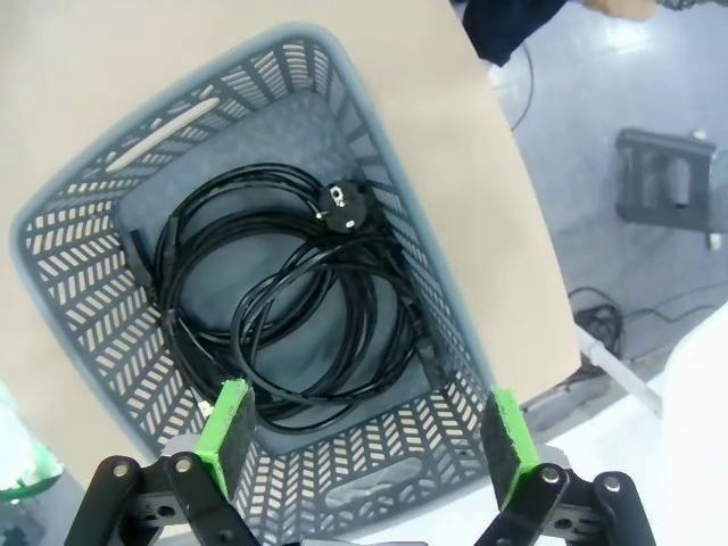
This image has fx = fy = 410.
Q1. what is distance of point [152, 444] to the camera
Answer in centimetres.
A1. 23.8 centimetres

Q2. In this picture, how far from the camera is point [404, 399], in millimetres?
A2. 367 millimetres

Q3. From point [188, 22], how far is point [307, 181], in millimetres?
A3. 169 millimetres

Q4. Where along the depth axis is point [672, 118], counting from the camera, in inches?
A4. 44.3 inches

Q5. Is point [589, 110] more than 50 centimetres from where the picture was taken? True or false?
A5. True

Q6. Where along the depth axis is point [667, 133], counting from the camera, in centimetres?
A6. 113.9 centimetres

